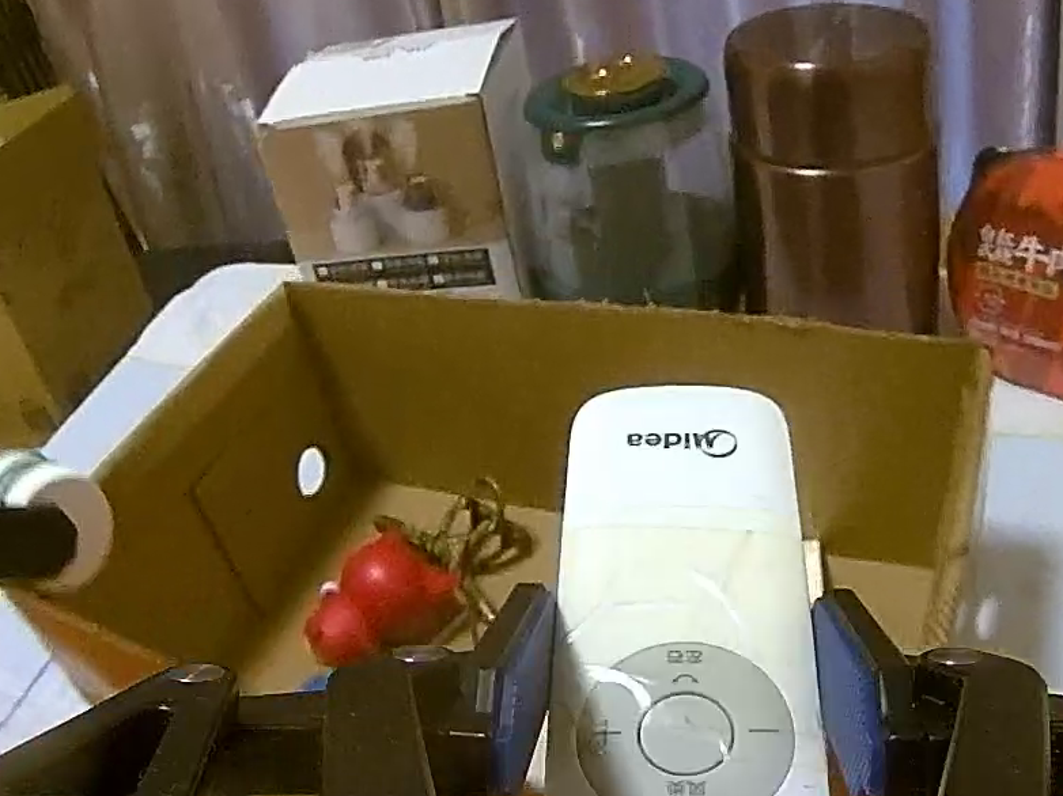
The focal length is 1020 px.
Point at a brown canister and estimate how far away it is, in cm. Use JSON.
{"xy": [833, 129], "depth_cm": 48.0}
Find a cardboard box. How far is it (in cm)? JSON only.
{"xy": [388, 141], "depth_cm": 51.8}
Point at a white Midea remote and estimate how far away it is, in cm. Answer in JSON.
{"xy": [683, 768], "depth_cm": 12.0}
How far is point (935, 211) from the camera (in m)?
0.52
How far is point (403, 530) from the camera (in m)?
0.48
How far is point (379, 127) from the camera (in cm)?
51.3
